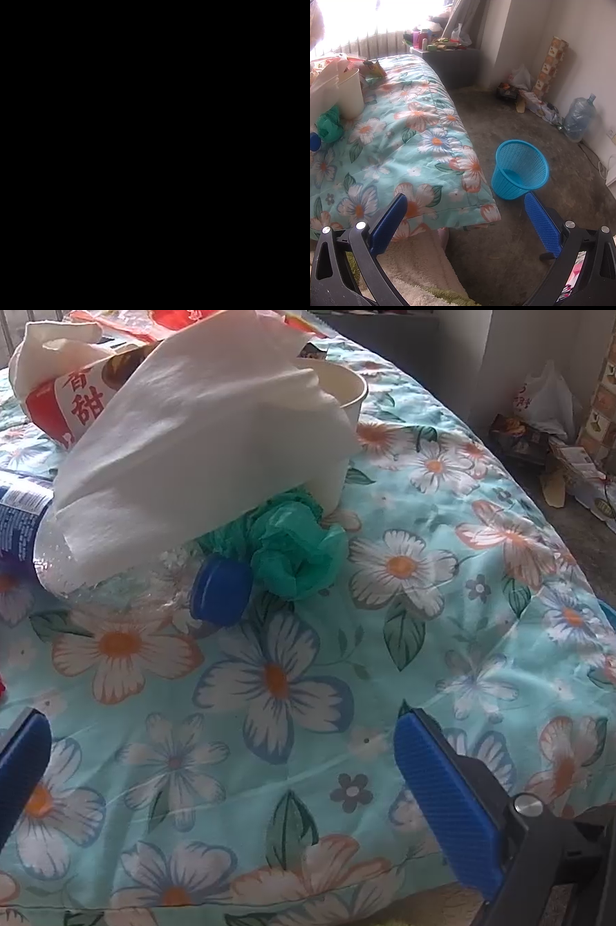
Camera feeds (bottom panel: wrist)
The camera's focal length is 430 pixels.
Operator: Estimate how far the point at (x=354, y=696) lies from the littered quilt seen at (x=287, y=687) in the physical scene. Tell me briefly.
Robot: Roughly 3.3 cm.
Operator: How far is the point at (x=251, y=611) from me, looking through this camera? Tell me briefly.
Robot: Somewhere near 22.4 cm.
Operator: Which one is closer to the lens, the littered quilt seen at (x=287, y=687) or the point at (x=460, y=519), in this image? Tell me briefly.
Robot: The littered quilt seen at (x=287, y=687), it seems.
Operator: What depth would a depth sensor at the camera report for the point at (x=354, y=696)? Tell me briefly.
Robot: 20.7 cm or so.
